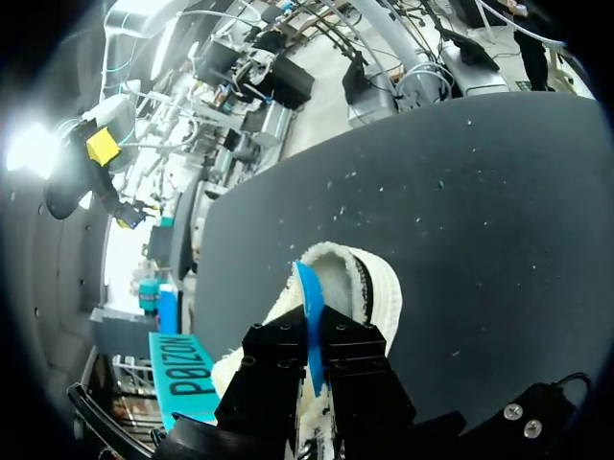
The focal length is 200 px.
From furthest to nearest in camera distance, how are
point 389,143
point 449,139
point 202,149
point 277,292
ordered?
point 202,149 → point 277,292 → point 389,143 → point 449,139

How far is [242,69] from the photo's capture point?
1.499 m

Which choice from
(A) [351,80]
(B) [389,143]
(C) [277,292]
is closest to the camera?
(B) [389,143]

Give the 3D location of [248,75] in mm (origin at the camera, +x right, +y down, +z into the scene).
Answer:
(-675, -1695, 1566)

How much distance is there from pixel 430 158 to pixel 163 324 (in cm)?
157.0

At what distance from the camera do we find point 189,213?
1045mm

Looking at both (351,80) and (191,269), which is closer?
(351,80)

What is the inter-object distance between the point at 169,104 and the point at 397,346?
2.073 metres

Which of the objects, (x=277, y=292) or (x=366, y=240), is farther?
(x=277, y=292)

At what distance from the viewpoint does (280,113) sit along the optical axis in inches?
68.62

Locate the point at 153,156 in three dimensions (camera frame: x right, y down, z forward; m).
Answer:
(-1.635, -0.807, 1.477)

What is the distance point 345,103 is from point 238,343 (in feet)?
5.468

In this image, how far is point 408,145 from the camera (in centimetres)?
15.4

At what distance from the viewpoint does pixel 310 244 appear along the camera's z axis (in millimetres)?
215

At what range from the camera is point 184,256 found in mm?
1022

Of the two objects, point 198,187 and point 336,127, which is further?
point 336,127

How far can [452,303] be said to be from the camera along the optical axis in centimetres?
10.6

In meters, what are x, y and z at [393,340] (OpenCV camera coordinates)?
(0.061, 0.079, 0.129)

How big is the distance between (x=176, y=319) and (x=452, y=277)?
145.0 cm

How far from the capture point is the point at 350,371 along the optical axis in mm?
64

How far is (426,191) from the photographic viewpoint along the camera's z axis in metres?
0.136

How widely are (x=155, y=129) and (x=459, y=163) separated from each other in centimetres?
183.3
